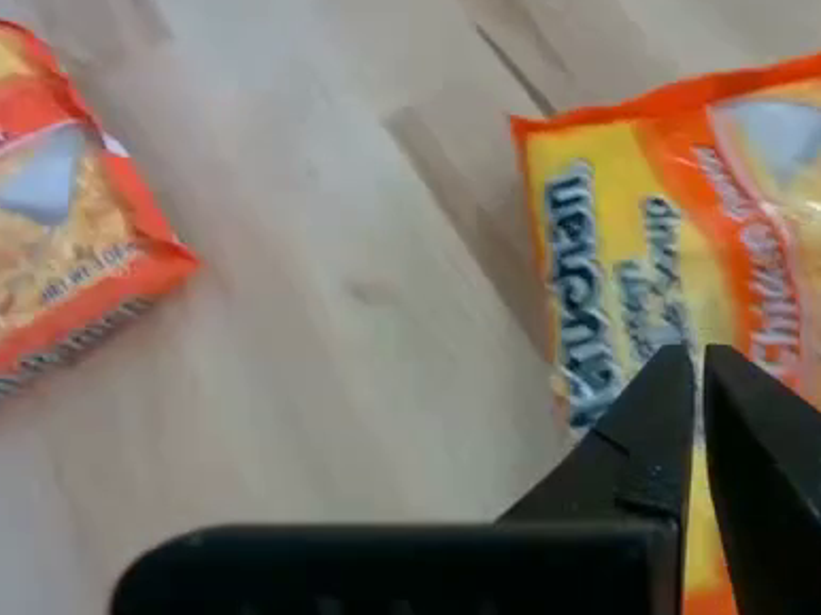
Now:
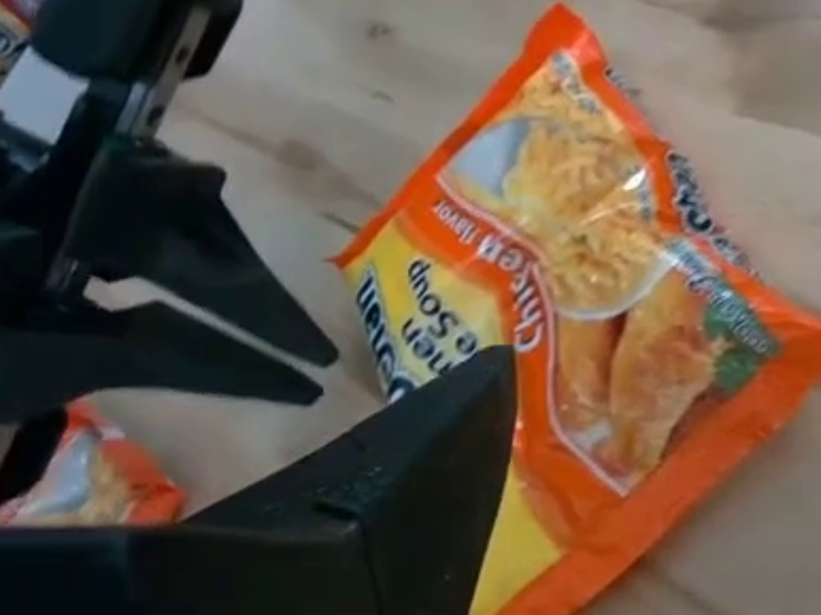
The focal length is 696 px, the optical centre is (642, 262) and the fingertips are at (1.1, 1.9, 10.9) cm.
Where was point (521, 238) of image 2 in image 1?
[795, 247]
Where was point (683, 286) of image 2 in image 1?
out of view
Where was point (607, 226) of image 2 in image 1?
out of view
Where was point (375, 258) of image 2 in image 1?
[590, 157]
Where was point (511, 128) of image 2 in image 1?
out of view
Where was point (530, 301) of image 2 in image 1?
[784, 318]
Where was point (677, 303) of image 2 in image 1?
out of view
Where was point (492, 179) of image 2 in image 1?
[779, 162]
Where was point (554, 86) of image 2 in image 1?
out of view
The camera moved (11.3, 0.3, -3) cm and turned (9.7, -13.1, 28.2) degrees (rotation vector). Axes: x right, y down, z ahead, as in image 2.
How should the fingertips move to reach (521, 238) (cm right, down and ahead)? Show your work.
Same point in image 1: (795, 247)
Lens distortion: small
With the camera's turn undone = (795, 247) rotated by (-9.7, 13.1, -28.2) degrees = (969, 247)
Shift in x = 969 - 521 = 448 px
Pixels from centre = 969 - 642 = 327 px
Depth = (focal length · move right - pixels from centre · move ahead) / shift = (696 · 11.3 - 327 · (-3)) / 448 = (7864.8 - (-981)) / 448 = 8845.8 / 448 = 19.7 cm
Right of the camera = (x - centre x) · depth / focal length = (521 - 642) · 19.7 / 696 = -3.4 cm
Down from the camera = (y - centre y) · depth / focal length = (238 - 262) · 19.7 / 696 = -0.7 cm
Offset = (right, down, depth) - fingertips = (-3.4, -0.7, 19.7) - (1.1, 1.9, 10.9) = (-4.5, -2.6, 8.8) cm
Is that point where the fingertips would close? no
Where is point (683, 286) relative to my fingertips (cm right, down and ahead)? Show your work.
Same point in image 1: out of view, so can't triangulate
Estimated depth ≈ 15.8 cm
Right of the camera = (x - centre x) · depth / focal length = (683 - 642) · 15.8 / 696 = 0.9 cm
Down from the camera = (y - centre y) · depth / focal length = (286 - 262) · 15.8 / 696 = 0.5 cm
Offset = (right, down, depth) - fingertips = (0.9, 0.5, 15.8) - (1.1, 1.9, 10.9) = (-0.2, -1.4, 4.9) cm
Is that point where the fingertips would close? no
